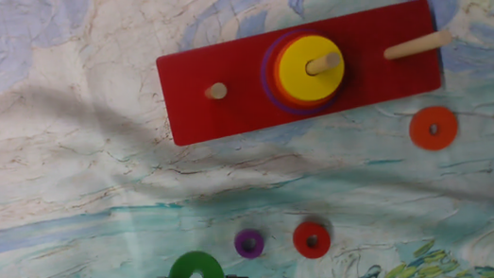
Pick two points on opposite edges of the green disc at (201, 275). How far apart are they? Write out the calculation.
True span ≈ 2.1 cm
Endpoints: (169, 275), (223, 275)
Span in the image = 223 - 169 = 54 px
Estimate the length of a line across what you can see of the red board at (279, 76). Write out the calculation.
True span ≈ 14.5 cm
Endpoints: (165, 102), (383, 54)
Span in the image = sqrt((383 - 165)^2 + (102 - 54)^2) = 223 px
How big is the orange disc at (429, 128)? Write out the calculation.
True span ≈ 3.2 cm
Endpoints: (409, 128), (457, 128)
Span in the image = 457 - 409 = 48 px
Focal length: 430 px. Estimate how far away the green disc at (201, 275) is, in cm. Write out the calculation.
Depth = focal length * true span / span in the image = 430 * 2.1 / 54 = 16.7 cm
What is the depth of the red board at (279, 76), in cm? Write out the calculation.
Depth = focal length * true span / span in the image = 430 * 14.5 / 223 = 28.0 cm
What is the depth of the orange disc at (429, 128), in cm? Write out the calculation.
Depth = focal length * true span / span in the image = 430 * 3.2 / 48 = 28.7 cm
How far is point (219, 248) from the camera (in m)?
0.30
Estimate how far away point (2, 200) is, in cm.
28.7
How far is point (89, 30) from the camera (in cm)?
27.8
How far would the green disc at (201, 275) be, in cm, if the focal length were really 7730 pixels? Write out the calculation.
Depth = focal length * true span / span in the image = 7730 * 2.1 / 54 = 300.6 cm
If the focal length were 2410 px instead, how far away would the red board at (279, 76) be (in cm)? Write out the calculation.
Depth = focal length * true span / span in the image = 2410 * 14.5 / 223 = 156.7 cm
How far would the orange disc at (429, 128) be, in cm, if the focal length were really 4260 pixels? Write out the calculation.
Depth = focal length * true span / span in the image = 4260 * 3.2 / 48 = 284.0 cm
